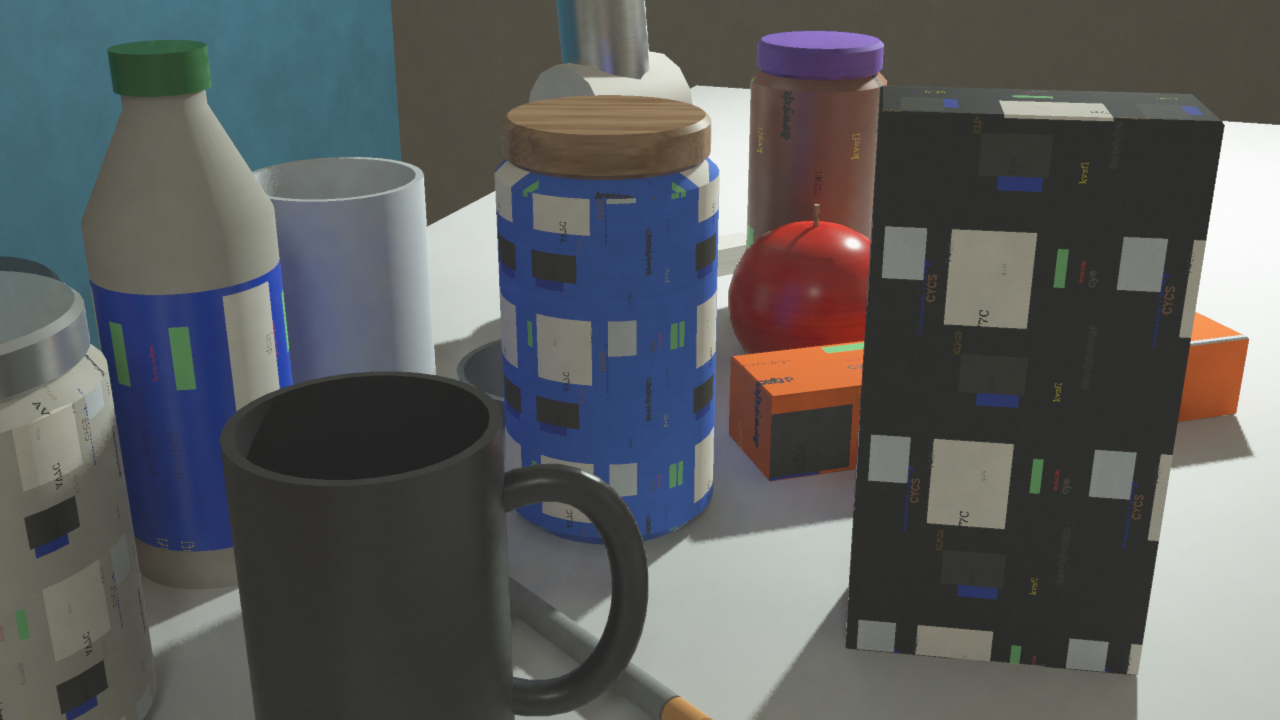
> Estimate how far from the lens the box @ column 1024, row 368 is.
~391 mm
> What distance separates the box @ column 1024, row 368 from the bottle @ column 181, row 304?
~260 mm
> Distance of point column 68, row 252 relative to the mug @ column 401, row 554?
~866 mm
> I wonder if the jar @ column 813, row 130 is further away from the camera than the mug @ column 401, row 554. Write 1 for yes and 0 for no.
1
